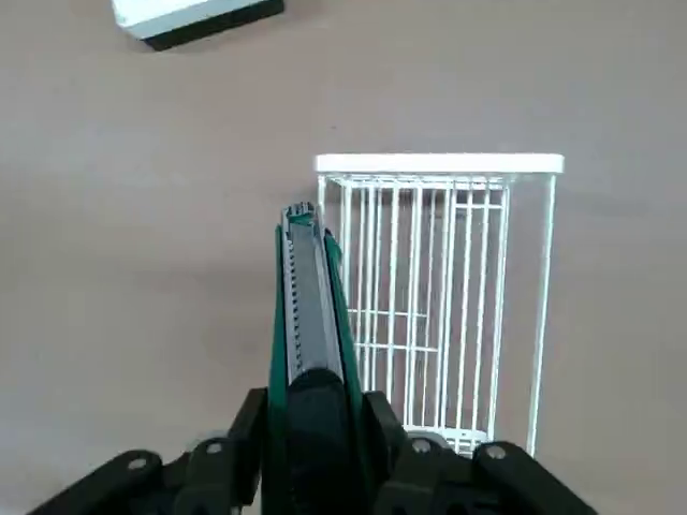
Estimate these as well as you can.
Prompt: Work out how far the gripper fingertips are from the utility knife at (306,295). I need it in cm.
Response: 4.2

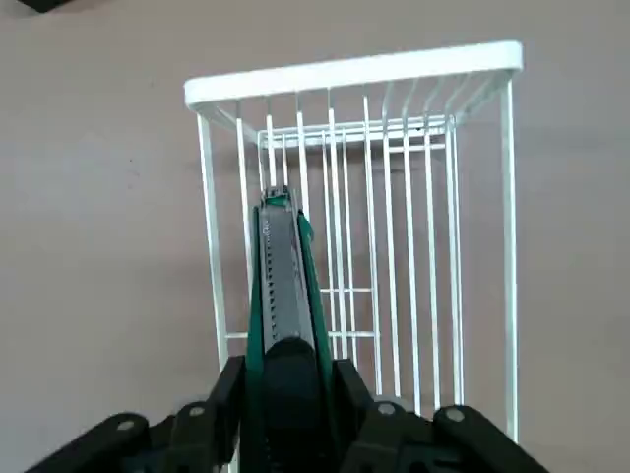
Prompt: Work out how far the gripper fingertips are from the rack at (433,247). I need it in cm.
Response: 24.8

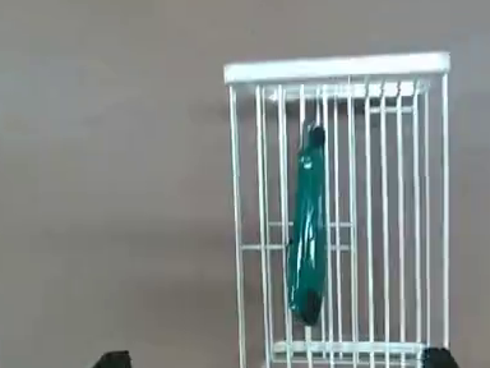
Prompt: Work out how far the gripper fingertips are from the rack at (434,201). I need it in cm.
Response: 42.6

